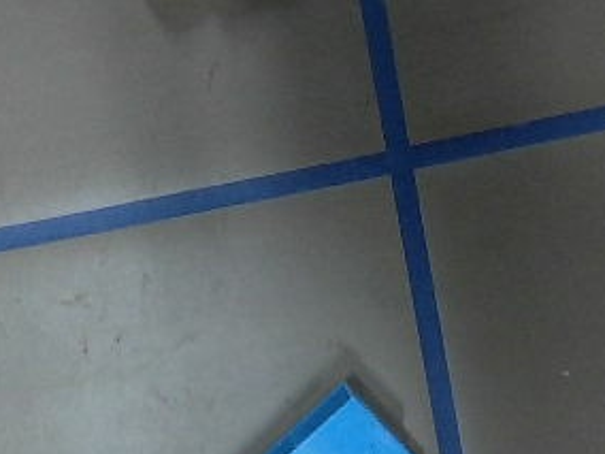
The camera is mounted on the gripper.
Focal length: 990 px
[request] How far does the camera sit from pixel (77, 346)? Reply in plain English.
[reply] 41.2 cm from the camera.
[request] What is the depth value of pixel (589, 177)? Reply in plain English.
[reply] 42.5 cm.
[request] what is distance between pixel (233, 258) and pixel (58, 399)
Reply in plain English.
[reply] Around 9.6 cm.
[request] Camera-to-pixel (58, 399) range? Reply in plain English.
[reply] 41.3 cm from the camera.
